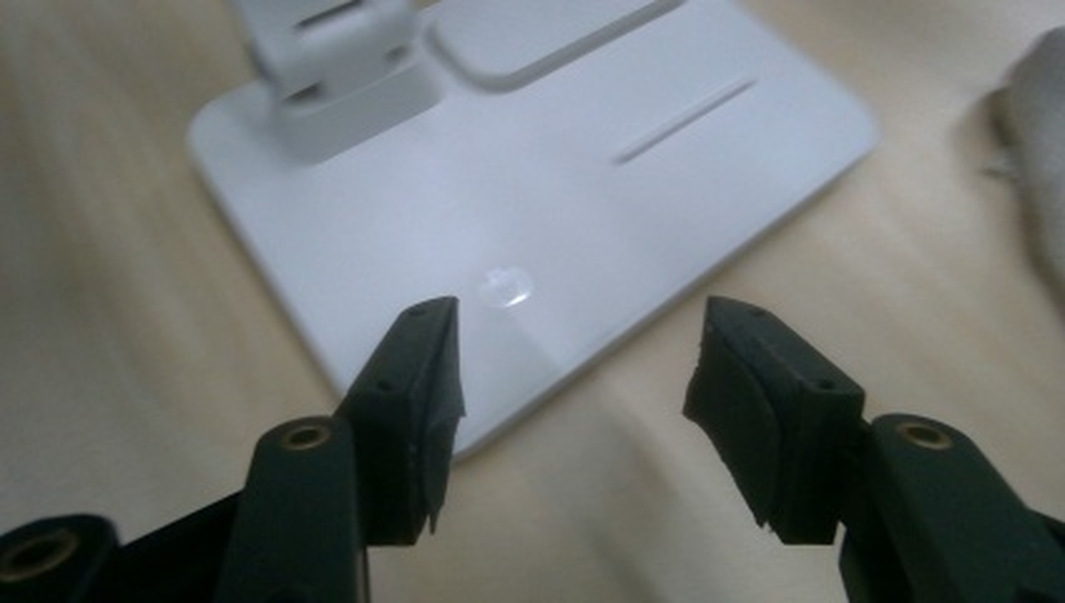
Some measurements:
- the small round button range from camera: 13.2 centimeters
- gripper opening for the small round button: 1.3 centimeters
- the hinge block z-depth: 13.2 centimeters
